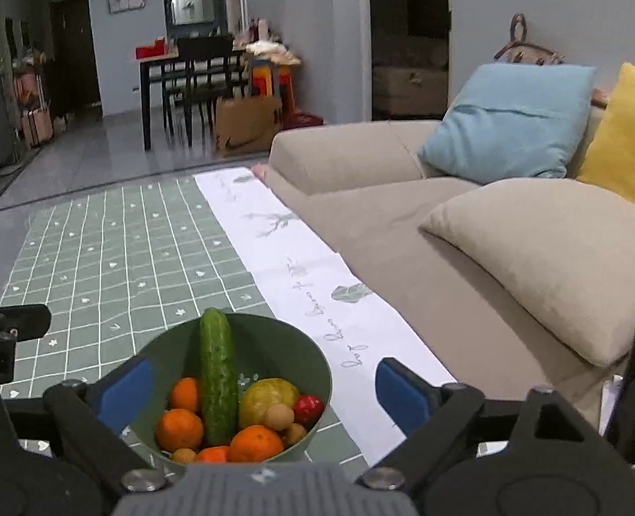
> Where along the depth axis is the beige cushion located at (560, 258), counting from the camera?
1. 51 centimetres
2. 24 centimetres
3. 11 centimetres
4. 108 centimetres
1. 51 centimetres
> I want the one farther from the camera, the light blue cushion located at (508, 121) or the white printed cloth strip located at (298, 269).
1. the white printed cloth strip
2. the light blue cushion
2. the light blue cushion
> Report the depth value at the green grid-patterned cloth located at (118, 258).
1. 101 centimetres
2. 149 centimetres
3. 219 centimetres
4. 69 centimetres
4. 69 centimetres
> Between pixel (417, 3) and pixel (234, 164), which is at greater depth?
1. pixel (417, 3)
2. pixel (234, 164)
1. pixel (417, 3)
> Find the depth of pixel (68, 41).
1. 916 centimetres
2. 424 centimetres
2. 424 centimetres
> Pixel (563, 221) is how far from the camera?
1. 16 centimetres
2. 8 centimetres
3. 30 centimetres
4. 58 centimetres
4. 58 centimetres
> Pixel (439, 78) or pixel (203, 44): which one is farther away from the camera?
1. pixel (203, 44)
2. pixel (439, 78)
2. pixel (439, 78)
> What is the distance between the camera and pixel (416, 15)?
1. 409 centimetres
2. 187 centimetres
1. 409 centimetres
